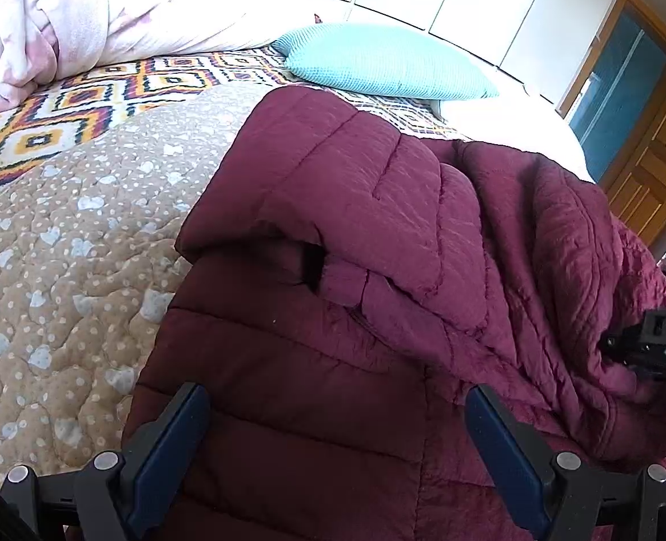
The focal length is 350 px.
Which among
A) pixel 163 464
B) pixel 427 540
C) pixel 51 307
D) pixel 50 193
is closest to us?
pixel 163 464

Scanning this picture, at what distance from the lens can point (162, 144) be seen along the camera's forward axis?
0.25 metres

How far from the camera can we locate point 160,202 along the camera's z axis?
7.69 inches

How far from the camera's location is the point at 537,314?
0.15 m

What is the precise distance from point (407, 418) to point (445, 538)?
0.162 ft

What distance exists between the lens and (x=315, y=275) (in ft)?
0.49

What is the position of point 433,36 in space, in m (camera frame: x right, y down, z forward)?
(0.518, -1.247, 1.515)

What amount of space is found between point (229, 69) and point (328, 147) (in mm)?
498

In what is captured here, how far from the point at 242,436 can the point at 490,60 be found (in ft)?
6.74

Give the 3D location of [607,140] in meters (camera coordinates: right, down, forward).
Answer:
(2.422, -1.201, 2.265)

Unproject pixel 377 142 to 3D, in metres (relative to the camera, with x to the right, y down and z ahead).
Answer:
(0.025, -0.075, 0.197)

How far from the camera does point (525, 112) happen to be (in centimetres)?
62.4

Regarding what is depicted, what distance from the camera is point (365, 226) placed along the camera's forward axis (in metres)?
0.14

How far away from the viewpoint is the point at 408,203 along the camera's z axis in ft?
0.54

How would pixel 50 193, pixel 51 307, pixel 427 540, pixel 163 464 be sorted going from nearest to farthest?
pixel 163 464 < pixel 427 540 < pixel 51 307 < pixel 50 193

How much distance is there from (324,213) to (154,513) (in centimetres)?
11.9

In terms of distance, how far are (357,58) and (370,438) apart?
614 millimetres

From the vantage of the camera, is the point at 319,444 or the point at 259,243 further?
the point at 259,243

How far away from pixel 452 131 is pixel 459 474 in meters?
0.70

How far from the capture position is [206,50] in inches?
22.61

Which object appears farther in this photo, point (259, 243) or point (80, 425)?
point (259, 243)

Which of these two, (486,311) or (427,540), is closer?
(427,540)

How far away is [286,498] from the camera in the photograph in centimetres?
8.6
